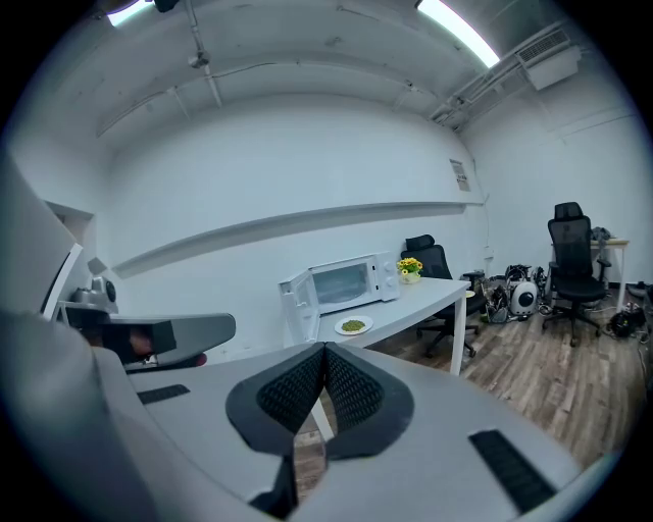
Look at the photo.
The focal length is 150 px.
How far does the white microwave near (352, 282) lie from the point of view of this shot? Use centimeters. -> 103.1cm
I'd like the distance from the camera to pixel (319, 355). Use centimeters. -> 9.6cm
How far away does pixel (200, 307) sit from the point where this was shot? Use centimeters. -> 124.4cm
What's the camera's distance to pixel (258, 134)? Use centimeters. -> 120.9cm
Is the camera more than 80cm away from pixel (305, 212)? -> Yes
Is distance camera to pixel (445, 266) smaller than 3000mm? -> Yes
